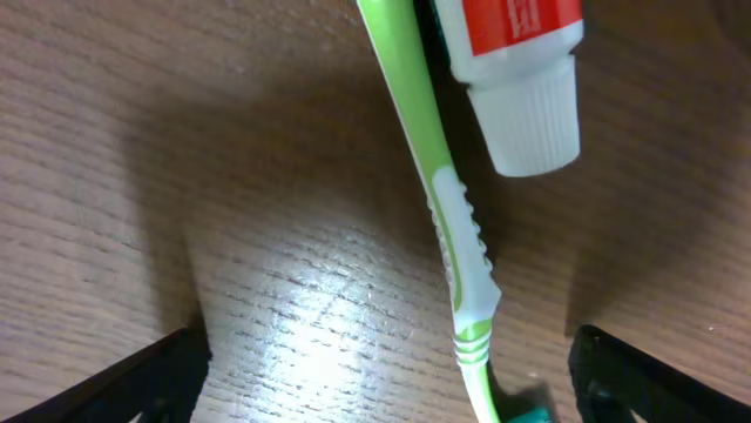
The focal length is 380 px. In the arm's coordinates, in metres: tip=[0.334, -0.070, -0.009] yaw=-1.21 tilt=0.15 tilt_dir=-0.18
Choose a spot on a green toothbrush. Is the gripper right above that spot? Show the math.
Green toothbrush: pixel (444, 193)
Spot straight below the gripper: (373, 339)
Error right in the picture ≈ 0.013 m
Error up in the picture ≈ 0.042 m
Picture right, in the arm's axes = (cos(yaw), sin(yaw)) = (cos(-1.21), sin(-1.21)) = (0.353, -0.936)
Picture up, in the arm's axes = (-sin(yaw), cos(yaw)) = (0.936, 0.353)
Move = error right * picture right + error up * picture up = 0.013 * (0.353, -0.936) + 0.042 * (0.936, 0.353) = (0.044, 0.003) m
Target = tip + move = (0.334, -0.070) + (0.044, 0.003) = (0.378, -0.067) m
Distance to move = sqrt(0.044^2 + 0.003^2) = 0.044 m
Lined up (within 0.02 m)? 0.044 >= 0.02, so no
